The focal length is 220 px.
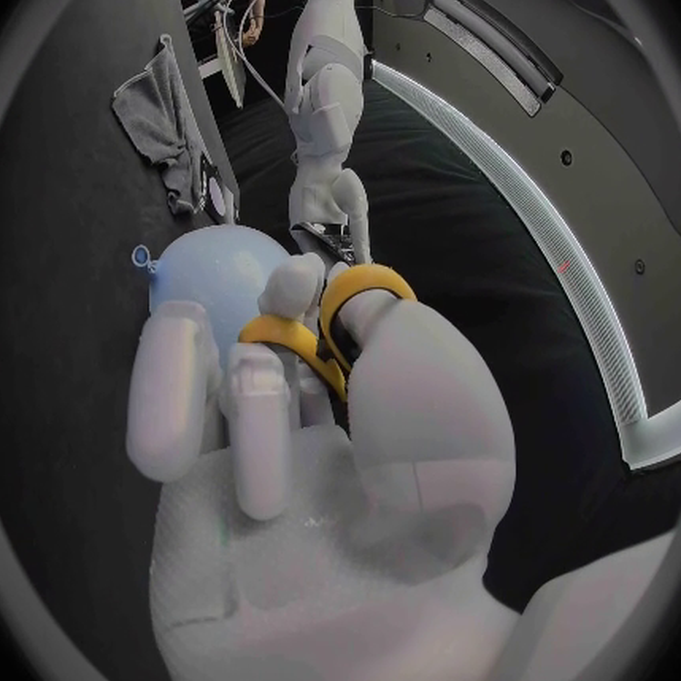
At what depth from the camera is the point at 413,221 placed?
1.036 metres

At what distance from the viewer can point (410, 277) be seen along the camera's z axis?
36.64 inches

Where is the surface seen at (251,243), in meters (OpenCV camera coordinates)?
(-0.083, -0.071, 0.180)

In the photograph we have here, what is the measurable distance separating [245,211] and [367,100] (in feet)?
5.512

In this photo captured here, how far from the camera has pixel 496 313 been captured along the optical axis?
0.895 meters

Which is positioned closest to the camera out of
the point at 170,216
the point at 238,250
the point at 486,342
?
the point at 238,250

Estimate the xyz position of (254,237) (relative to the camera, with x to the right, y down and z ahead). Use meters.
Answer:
(-0.084, -0.080, 0.189)

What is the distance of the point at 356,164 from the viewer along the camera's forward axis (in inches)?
46.12

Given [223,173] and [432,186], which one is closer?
[223,173]

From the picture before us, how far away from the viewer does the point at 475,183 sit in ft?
3.941

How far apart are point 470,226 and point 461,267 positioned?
302 millimetres

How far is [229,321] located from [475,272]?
3.801ft

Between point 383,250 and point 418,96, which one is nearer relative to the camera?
point 383,250

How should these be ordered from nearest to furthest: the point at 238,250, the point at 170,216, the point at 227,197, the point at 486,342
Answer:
the point at 238,250
the point at 170,216
the point at 227,197
the point at 486,342

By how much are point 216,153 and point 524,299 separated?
1.464 metres

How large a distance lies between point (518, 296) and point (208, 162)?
139.9 centimetres

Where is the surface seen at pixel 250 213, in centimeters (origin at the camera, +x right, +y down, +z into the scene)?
(-49.2, -54.8, 101.8)

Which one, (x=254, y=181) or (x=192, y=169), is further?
(x=254, y=181)

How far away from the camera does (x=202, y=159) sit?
342 millimetres

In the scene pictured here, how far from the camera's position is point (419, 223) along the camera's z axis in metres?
1.036

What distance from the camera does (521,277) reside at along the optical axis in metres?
0.959

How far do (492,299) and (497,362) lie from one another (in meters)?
0.269

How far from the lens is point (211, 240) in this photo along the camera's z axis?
0.159 metres
